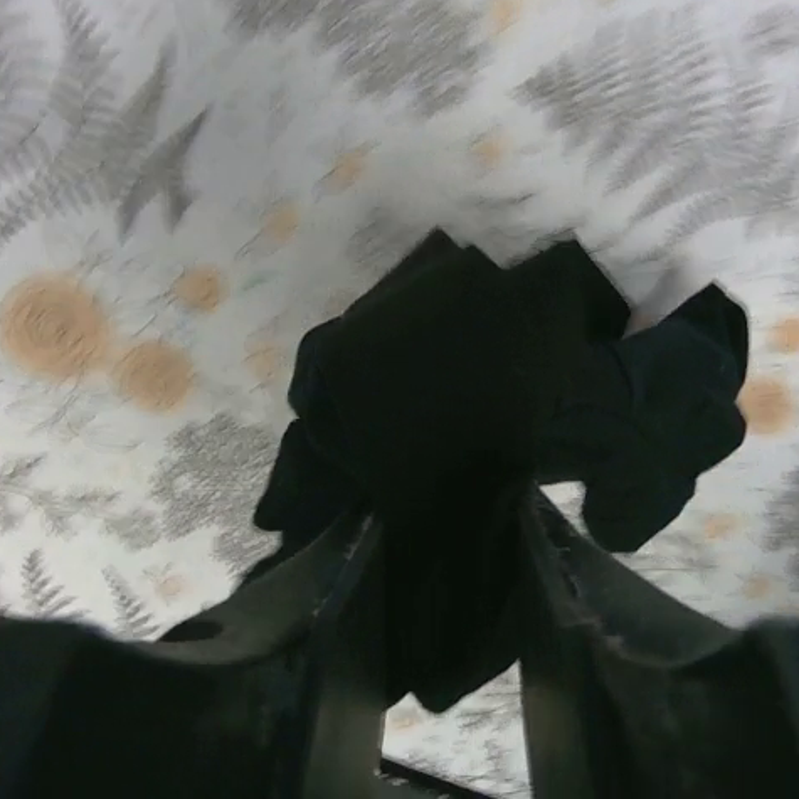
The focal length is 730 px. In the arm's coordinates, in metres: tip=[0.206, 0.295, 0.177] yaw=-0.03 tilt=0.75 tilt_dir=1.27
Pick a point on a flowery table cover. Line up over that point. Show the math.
Flowery table cover: at (79, 185)
Going straight down, the gripper lands at: (359, 385)
Gap right in the picture ≈ -0.106 m
Gap up in the picture ≈ 0.082 m
Picture right, in the arm's axes = (cos(yaw), sin(yaw)) = (cos(-0.03), sin(-0.03)) = (1.000, -0.030)
Picture up, in the arm's axes = (-sin(yaw), cos(yaw)) = (0.030, 1.000)
Move = gap right * picture right + gap up * picture up = -0.106 * (1.000, -0.030) + 0.082 * (0.030, 1.000) = (-0.104, 0.085) m
Target = tip + move = (0.206, 0.295) + (-0.104, 0.085) = (0.102, 0.380) m
Length of the move = sqrt((-0.104)^2 + 0.085^2) = 0.134 m
Lined up before moving (within 0.02 m)? 0.134 >= 0.02, so no
